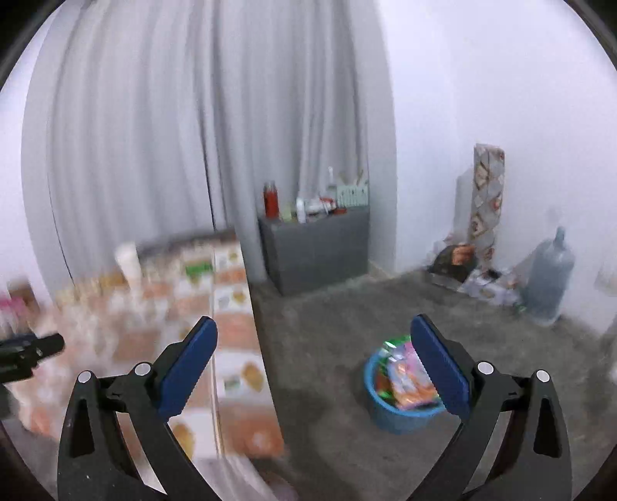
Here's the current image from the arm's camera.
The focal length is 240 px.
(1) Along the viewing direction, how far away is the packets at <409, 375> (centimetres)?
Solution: 48.8 centimetres
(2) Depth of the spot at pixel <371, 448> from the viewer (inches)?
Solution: 17.4 inches
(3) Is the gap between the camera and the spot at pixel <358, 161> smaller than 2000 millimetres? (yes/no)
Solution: yes
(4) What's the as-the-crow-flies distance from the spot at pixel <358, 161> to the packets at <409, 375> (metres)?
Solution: 1.126 metres
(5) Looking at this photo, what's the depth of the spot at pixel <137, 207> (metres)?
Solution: 0.962 metres
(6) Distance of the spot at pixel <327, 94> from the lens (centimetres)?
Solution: 116.7 centimetres
